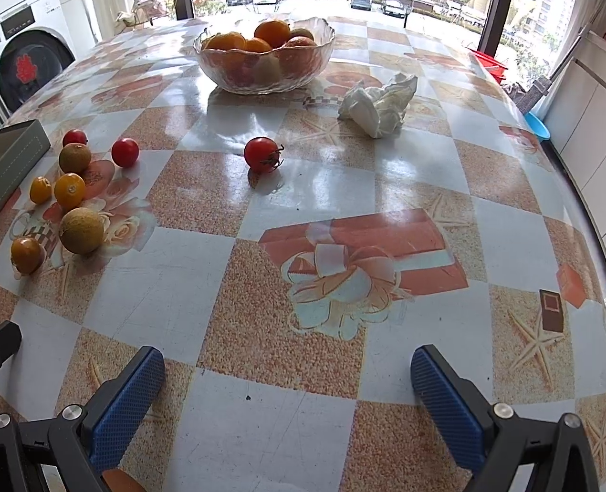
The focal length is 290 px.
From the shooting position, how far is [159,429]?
8.9 cm

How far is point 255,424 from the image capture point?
0.10 metres

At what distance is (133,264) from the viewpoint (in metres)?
0.13

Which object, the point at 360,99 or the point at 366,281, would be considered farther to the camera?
the point at 360,99

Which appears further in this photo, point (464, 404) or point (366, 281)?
point (366, 281)

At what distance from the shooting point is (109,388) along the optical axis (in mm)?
69

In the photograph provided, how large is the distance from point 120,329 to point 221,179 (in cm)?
10.0

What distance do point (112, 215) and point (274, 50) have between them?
0.15 m

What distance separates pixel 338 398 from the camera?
10.2 centimetres

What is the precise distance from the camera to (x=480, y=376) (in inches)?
4.14

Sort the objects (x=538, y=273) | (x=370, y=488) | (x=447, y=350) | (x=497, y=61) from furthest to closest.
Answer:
(x=497, y=61) → (x=538, y=273) → (x=447, y=350) → (x=370, y=488)

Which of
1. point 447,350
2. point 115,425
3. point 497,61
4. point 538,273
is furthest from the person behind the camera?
point 497,61

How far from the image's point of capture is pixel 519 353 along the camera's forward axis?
11.0 centimetres

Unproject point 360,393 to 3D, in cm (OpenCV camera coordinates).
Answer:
(2.3, 5.7, 10.3)

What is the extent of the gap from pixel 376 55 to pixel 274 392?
0.37 metres

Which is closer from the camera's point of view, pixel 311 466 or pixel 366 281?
pixel 311 466

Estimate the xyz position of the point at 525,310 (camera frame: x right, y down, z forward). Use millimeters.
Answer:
(121, 32, 122)

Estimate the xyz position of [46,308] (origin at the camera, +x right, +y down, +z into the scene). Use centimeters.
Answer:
(-14.1, 3.2, 11.3)

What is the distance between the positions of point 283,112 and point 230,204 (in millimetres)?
99

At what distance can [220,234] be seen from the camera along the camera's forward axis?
0.14 metres

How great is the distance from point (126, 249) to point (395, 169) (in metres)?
0.16

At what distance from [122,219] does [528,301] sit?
23.5cm

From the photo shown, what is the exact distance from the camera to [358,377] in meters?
0.11
